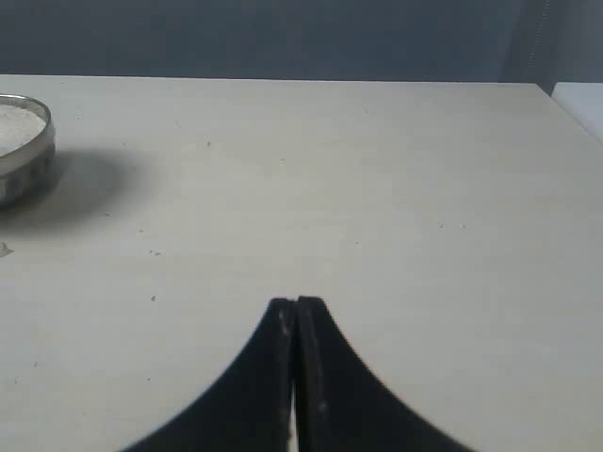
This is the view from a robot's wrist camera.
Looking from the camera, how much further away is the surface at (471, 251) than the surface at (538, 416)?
About 10.9 centimeters
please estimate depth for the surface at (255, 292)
About 33.8 centimeters
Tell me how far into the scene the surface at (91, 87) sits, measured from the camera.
About 60.4 centimeters
